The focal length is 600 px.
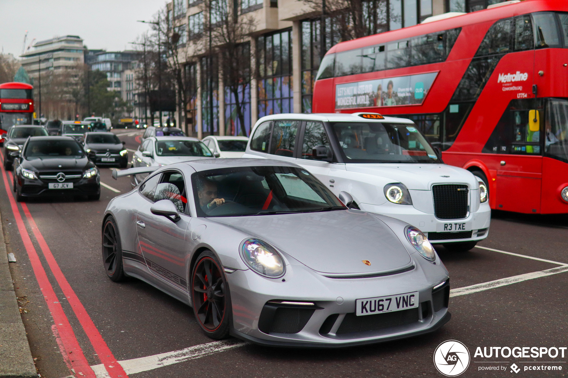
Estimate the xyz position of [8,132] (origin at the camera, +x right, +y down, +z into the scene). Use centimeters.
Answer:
(-1207, -246, 2647)

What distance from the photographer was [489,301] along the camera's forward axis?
5637 mm

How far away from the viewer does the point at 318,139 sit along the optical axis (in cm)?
883

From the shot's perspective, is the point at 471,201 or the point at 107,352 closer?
the point at 107,352

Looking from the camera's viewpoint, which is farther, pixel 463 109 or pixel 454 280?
pixel 463 109

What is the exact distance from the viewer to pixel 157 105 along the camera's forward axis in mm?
58438

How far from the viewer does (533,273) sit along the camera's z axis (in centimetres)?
691

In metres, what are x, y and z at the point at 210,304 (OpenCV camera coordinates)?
(-0.56, 0.88, 4.57)

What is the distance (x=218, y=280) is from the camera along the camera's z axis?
4387mm

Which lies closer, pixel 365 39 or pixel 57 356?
pixel 57 356

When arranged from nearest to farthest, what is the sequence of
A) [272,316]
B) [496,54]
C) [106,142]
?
[272,316] < [496,54] < [106,142]

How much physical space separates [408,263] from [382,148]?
440cm

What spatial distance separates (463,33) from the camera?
41.1 feet

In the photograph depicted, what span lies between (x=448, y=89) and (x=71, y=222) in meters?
8.09

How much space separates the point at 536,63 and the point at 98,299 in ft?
28.5

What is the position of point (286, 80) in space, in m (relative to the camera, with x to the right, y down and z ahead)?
(0.15, -7.46, 41.31)

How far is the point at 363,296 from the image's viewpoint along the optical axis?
13.0ft

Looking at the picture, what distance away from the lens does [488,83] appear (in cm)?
1188

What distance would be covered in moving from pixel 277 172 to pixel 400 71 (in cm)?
947

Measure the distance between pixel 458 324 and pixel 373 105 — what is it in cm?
1058

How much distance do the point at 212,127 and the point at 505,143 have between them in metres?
42.6

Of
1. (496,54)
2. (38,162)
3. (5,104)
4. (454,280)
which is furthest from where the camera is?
(5,104)

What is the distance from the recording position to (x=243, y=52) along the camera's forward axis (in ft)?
124
